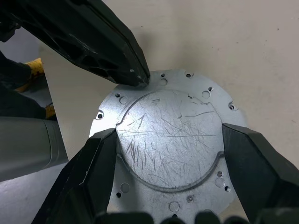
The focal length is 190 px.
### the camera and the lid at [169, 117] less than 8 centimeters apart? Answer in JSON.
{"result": false}

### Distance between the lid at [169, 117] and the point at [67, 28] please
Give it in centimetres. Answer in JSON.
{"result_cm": 6.3}

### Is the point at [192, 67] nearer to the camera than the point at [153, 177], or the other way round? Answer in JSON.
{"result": "point at [153, 177]"}

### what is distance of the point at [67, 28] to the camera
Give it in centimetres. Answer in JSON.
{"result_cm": 7.2}

